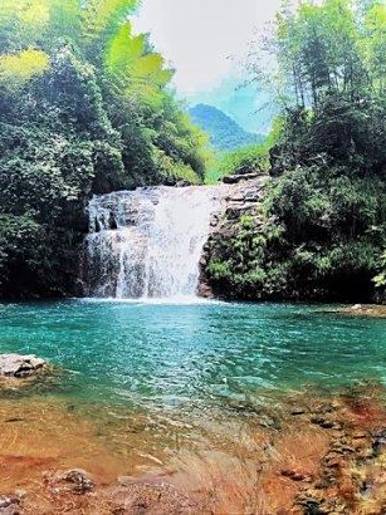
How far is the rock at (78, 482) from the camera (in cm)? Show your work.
Edge pixels: (62, 471), (92, 490)
Real size ≈ 23.0 cm
Apparent size = √((92 − 62)² + (490 − 471)²) = 36 px
Focal length ≈ 570 px
Depth = focal length × real size / apparent size = 570 × 23.0 / 36 = 364.2 cm
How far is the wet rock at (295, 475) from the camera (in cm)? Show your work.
Edge pixels: (280, 471), (310, 480)
Real size ≈ 21.6 cm
Apparent size = √((310 − 280)² + (480 − 471)²) = 31 px
Depth = focal length × real size / apparent size = 570 × 21.6 / 31 = 397.2 cm
